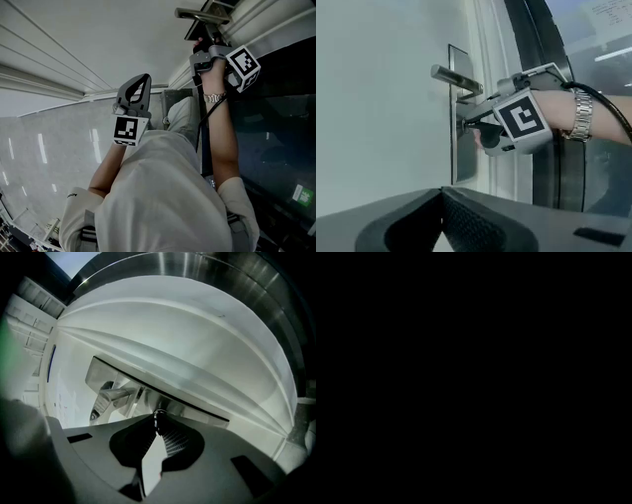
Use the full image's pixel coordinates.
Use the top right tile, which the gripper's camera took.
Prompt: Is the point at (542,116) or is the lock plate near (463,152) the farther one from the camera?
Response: The lock plate near (463,152)

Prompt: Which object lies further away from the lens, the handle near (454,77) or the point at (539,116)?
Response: The handle near (454,77)

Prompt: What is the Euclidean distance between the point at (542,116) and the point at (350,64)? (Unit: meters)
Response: Roughly 0.28 metres

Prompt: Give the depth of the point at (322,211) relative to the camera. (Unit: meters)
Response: Roughly 0.12 metres

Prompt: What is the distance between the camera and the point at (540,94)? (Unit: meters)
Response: Roughly 0.21 metres

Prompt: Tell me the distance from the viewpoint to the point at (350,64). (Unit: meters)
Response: Roughly 0.17 metres

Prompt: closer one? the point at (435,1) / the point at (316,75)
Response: The point at (316,75)

